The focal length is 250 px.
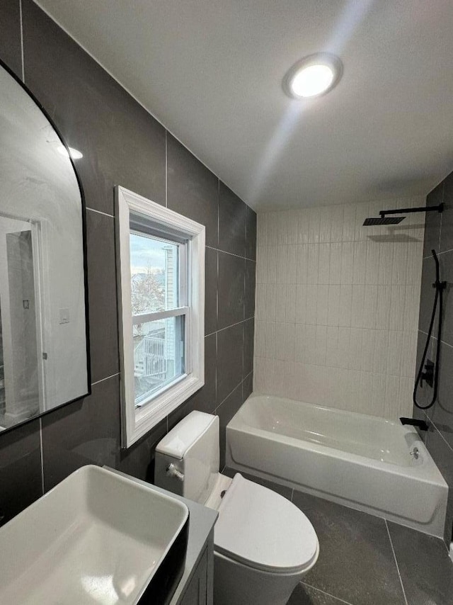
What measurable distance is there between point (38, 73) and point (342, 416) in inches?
121

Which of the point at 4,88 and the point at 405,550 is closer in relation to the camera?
the point at 4,88

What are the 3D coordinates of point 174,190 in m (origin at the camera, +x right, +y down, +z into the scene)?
(-0.28, -0.61, 1.36)

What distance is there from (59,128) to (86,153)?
97 millimetres

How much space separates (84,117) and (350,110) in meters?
1.10

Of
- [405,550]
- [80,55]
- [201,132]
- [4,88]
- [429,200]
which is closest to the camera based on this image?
[4,88]

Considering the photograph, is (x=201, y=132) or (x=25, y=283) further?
(x=201, y=132)

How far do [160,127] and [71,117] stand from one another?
511 mm

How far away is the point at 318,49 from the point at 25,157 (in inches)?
38.7

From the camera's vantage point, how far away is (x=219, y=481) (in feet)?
5.06

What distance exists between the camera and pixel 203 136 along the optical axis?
1.34 m

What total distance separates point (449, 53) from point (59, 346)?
163cm

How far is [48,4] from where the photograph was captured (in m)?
0.72

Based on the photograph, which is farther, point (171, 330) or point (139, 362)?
point (171, 330)

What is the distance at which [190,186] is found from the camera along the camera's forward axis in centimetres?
151

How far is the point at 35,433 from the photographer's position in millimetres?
762

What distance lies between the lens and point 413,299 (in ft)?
7.47

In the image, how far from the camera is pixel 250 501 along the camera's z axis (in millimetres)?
1379

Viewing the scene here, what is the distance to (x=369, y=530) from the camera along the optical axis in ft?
5.49

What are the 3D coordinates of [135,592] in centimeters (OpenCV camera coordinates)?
(-22, 70, 60)

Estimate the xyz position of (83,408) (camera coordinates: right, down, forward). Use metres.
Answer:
(-0.52, 0.39, 0.91)

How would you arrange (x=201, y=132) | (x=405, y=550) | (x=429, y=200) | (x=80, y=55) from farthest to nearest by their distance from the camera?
(x=429, y=200) → (x=405, y=550) → (x=201, y=132) → (x=80, y=55)

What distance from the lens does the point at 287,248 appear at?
2678 millimetres
